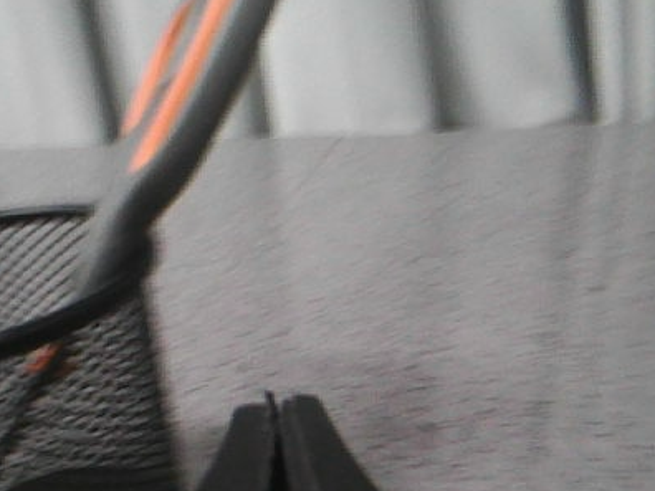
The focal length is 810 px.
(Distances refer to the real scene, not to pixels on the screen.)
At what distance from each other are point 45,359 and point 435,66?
493mm

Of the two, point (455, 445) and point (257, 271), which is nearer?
point (455, 445)

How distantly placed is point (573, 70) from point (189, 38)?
0.467 m

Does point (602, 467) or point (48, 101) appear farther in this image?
point (48, 101)

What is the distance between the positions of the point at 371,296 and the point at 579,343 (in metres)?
0.095

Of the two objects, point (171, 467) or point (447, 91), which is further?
point (447, 91)

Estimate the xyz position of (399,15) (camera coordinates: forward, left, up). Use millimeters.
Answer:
(602, -53, 170)

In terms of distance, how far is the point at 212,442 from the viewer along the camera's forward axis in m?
0.286

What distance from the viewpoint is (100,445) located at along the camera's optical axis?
0.209 m

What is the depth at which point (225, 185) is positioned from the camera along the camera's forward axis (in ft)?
1.793

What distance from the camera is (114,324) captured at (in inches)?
7.87

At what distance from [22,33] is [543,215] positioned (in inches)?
18.26

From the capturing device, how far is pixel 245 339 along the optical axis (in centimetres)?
35.0

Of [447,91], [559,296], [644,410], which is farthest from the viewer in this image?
[447,91]

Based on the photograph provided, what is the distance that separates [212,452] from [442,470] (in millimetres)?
79

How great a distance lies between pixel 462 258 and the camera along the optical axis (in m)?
0.402

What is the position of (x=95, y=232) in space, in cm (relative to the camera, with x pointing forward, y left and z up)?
(20.2, 5.9, 0.3)

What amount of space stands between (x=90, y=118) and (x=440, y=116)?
0.302 m

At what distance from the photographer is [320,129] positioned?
64.7 centimetres

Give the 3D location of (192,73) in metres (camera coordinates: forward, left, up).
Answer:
(0.192, 0.032, 0.041)

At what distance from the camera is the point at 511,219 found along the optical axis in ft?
1.447

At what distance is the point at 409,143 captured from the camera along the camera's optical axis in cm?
58.6

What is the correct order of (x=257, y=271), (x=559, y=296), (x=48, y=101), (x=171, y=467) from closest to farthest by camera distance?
1. (x=171, y=467)
2. (x=559, y=296)
3. (x=257, y=271)
4. (x=48, y=101)
